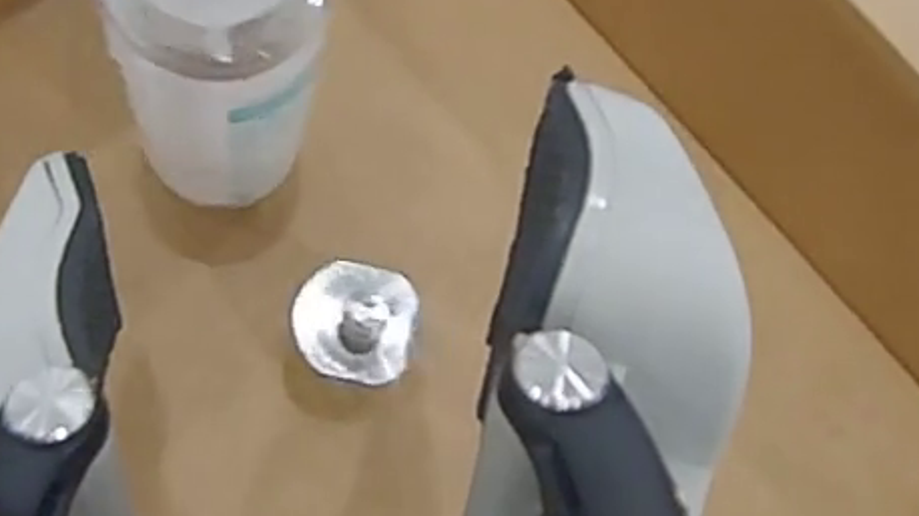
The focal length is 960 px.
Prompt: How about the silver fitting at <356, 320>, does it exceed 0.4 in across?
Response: Yes

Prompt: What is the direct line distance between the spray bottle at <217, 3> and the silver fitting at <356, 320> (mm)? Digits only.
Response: 73

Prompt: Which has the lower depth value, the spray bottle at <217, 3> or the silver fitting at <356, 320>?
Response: spray bottle

